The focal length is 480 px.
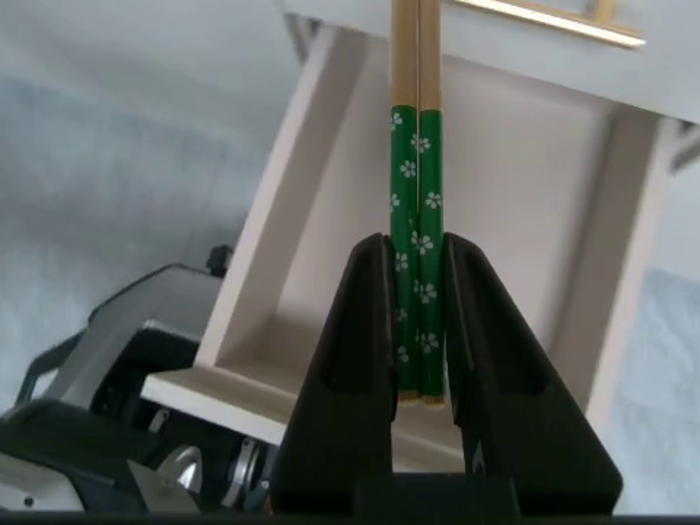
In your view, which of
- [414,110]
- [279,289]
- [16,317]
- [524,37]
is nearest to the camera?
[414,110]

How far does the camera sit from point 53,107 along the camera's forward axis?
1.082 m

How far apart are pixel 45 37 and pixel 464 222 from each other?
580 mm

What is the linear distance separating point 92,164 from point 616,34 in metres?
1.050

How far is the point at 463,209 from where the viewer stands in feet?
1.918

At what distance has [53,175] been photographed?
3.511ft

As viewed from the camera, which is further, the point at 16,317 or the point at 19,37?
the point at 16,317

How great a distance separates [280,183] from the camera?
462 millimetres

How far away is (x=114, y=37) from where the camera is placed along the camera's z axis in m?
0.555

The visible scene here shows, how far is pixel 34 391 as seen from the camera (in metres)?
0.809

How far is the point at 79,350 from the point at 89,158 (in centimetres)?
48.5

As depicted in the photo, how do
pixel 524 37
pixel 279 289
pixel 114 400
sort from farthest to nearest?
1. pixel 114 400
2. pixel 279 289
3. pixel 524 37

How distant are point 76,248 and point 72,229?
0.042m

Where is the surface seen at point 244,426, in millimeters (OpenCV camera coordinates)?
(-84, 131, 387)

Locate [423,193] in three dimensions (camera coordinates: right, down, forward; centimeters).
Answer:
(2.3, -2.1, 14.7)

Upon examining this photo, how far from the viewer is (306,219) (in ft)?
1.897

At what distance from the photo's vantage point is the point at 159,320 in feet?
2.459

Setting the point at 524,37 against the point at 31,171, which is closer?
the point at 524,37

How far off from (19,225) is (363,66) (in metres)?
0.889

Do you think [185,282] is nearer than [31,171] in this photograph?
Yes

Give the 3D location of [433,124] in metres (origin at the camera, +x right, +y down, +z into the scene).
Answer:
(0.026, -0.043, 0.148)

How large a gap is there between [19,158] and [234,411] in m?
0.996

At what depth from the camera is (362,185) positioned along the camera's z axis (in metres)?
0.589
